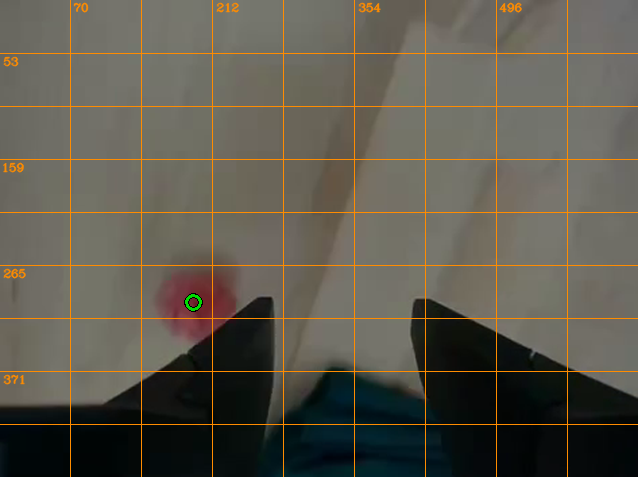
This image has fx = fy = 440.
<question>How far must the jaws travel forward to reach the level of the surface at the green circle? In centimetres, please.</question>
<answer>5.3</answer>
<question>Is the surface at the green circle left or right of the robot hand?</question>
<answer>left</answer>
